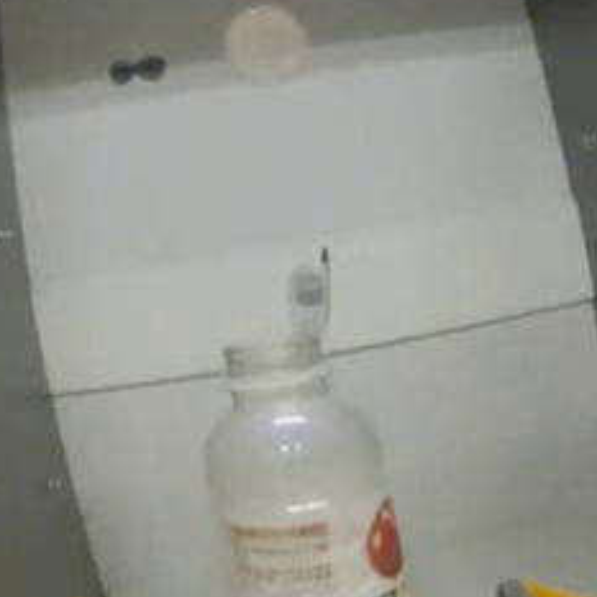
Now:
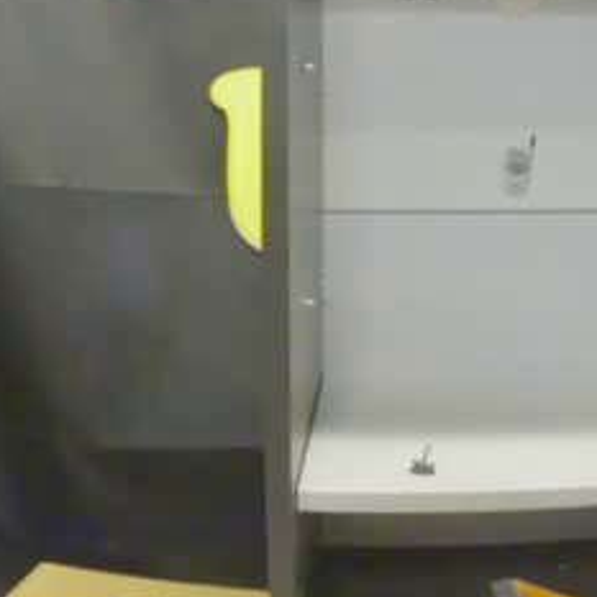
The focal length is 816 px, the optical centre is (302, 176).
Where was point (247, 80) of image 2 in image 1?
hidden
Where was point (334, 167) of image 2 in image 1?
[53, 334]
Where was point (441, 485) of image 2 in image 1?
out of view
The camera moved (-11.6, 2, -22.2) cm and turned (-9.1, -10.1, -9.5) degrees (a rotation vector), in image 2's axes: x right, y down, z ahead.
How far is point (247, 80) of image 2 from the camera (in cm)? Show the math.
Match in image 1: hidden, so can't triangulate
Depth by eye ≈ 123.9 cm
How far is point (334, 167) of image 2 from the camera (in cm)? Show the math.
Match in image 1: (53, 334)
Lens distortion: too large to triangulate
Depth by eye ≈ 80.3 cm
